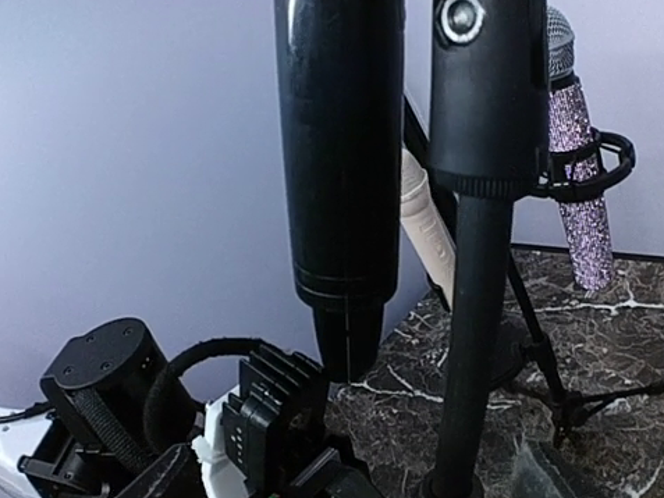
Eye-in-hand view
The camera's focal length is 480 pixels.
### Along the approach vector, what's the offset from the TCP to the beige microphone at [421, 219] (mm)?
About 339 mm.

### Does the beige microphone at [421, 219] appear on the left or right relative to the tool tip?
It's right for the beige microphone at [421, 219].

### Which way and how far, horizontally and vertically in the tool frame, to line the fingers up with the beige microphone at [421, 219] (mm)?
It's 57 mm to the right and 92 mm down.

